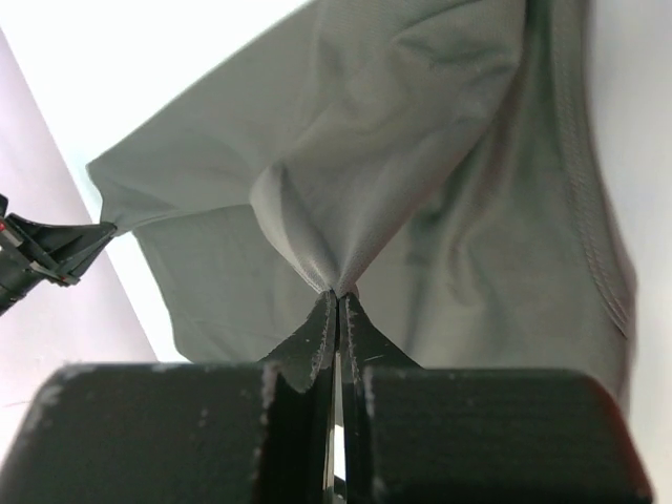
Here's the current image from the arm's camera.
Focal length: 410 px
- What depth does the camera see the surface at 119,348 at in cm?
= 75.2
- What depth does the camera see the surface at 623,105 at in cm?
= 16.5
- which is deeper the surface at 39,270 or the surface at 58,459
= surface at 39,270
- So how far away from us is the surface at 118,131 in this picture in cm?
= 50.1
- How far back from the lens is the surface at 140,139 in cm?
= 45.6
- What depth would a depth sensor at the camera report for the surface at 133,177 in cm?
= 49.6
